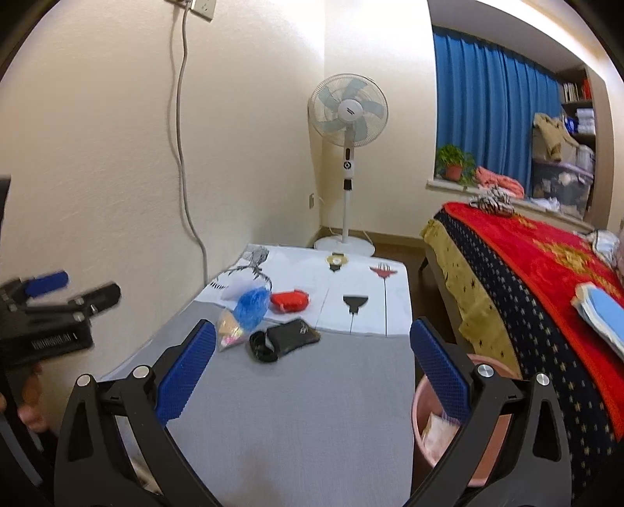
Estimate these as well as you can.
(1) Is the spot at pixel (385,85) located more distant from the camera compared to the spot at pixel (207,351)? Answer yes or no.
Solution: Yes
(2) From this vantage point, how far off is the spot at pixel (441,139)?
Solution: The spot at pixel (441,139) has a depth from the camera of 5.8 ft.
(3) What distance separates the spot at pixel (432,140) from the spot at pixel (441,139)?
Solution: The actual distance between the spot at pixel (432,140) and the spot at pixel (441,139) is close to 2.2 ft.
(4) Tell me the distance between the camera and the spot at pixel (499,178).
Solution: From the viewpoint of this photo, the spot at pixel (499,178) is 4.4 ft away.
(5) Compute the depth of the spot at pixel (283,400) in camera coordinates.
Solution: Seen from the camera, the spot at pixel (283,400) lies at a depth of 0.9 ft.
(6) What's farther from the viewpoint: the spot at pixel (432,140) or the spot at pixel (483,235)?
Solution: Of the pair the spot at pixel (432,140) and the spot at pixel (483,235), the one farther out is the spot at pixel (432,140).
